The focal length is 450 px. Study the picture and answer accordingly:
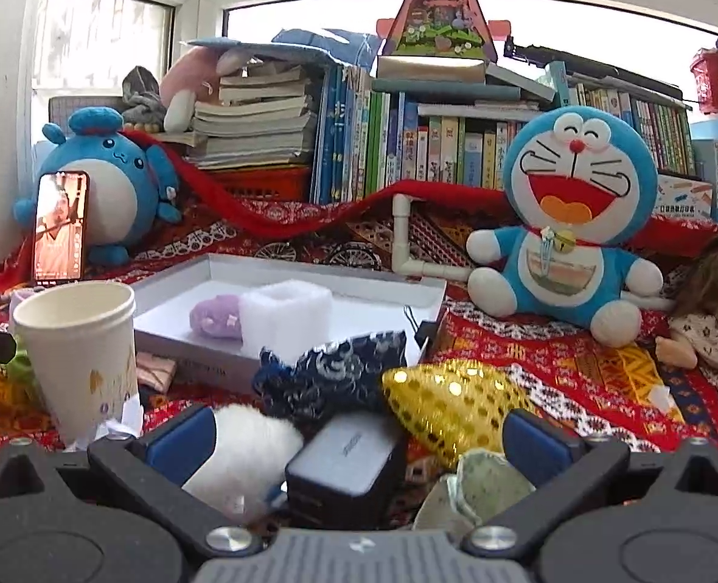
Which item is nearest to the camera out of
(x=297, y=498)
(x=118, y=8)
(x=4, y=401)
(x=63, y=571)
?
(x=63, y=571)

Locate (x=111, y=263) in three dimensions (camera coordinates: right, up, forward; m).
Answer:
(-0.373, 0.043, 0.613)

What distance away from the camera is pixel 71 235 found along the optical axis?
1.716 feet

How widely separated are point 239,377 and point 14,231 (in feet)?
1.706

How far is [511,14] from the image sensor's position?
69.1 cm

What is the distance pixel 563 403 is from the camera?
1.019 feet

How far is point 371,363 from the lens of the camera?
0.812 ft

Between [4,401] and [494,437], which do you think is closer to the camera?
[494,437]

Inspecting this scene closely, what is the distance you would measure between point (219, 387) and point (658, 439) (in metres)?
0.324

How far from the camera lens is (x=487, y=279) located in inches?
18.81

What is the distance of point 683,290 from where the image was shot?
0.408m

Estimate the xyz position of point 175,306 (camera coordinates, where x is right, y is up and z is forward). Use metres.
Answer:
(-0.199, -0.015, 0.465)

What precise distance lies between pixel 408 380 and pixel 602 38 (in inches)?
30.84

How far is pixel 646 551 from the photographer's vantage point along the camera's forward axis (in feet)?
0.148

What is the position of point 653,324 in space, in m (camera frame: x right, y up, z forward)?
(0.348, -0.038, 0.455)

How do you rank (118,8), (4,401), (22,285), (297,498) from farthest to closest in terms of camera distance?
(118,8) → (22,285) → (4,401) → (297,498)

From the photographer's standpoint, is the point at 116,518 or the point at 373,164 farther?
the point at 373,164

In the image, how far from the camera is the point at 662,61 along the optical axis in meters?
0.617

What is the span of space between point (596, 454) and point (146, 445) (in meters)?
0.098

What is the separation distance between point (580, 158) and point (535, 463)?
1.259 feet

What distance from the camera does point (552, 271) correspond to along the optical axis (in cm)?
44.3

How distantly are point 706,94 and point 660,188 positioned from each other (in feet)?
0.761

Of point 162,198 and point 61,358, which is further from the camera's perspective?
point 162,198
